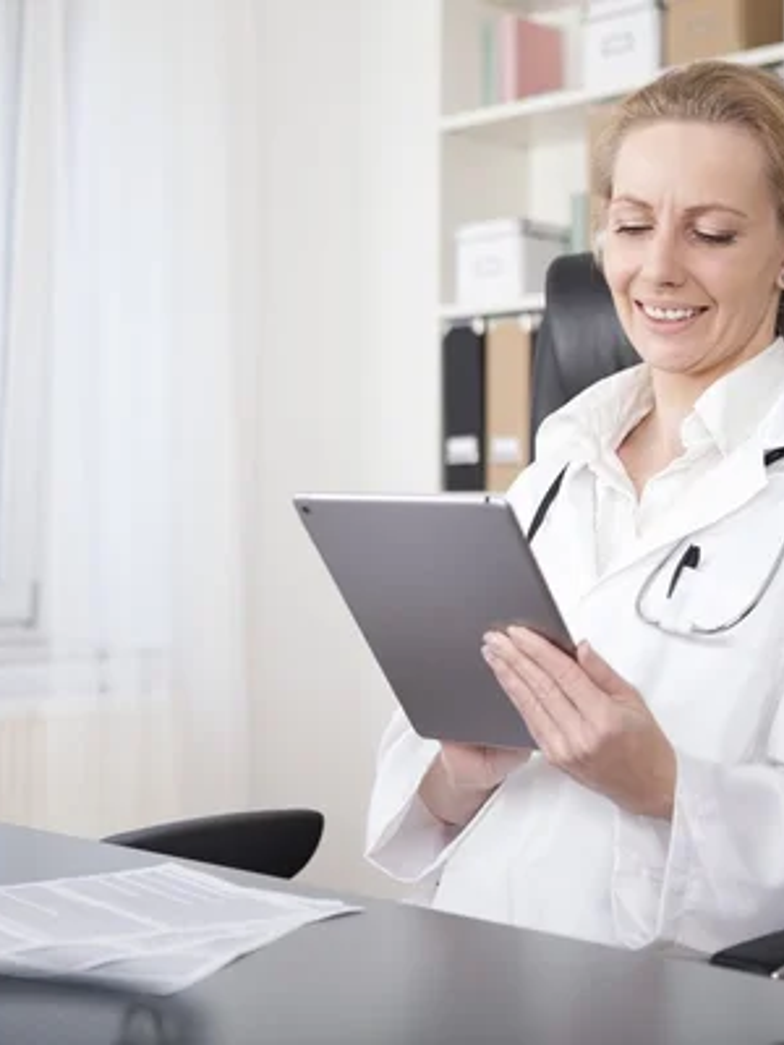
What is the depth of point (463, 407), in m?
3.418
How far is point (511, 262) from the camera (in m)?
3.393
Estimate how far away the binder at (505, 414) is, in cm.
333.0
